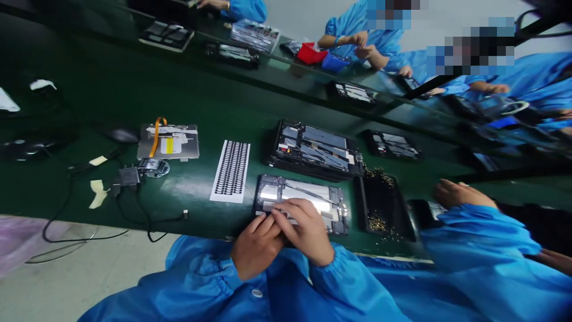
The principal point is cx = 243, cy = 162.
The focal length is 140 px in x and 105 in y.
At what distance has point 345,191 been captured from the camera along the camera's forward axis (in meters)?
0.43

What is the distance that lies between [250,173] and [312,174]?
6.85 inches

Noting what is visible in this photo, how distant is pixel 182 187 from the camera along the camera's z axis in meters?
0.32

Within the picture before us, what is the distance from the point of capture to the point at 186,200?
0.31 meters

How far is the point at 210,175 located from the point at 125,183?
0.549ft

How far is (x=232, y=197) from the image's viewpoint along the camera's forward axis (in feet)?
1.07

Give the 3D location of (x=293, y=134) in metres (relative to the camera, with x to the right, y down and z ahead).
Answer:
(0.129, -0.096, 0.366)

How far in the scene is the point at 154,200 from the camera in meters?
0.29

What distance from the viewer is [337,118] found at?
648 mm

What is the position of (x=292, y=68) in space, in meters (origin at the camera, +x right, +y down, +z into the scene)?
(0.277, -0.701, 0.787)

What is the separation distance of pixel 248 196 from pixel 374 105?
3.005 feet

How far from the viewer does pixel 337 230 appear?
34.3cm

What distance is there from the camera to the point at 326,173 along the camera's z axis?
0.37 meters

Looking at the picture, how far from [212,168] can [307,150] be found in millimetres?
241

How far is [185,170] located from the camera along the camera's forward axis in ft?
1.12

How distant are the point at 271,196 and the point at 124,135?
1.293ft

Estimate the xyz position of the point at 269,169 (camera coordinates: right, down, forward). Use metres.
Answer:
(0.070, 0.027, 0.387)

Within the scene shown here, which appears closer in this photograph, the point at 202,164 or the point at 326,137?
the point at 202,164

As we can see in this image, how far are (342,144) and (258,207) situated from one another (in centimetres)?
32.3
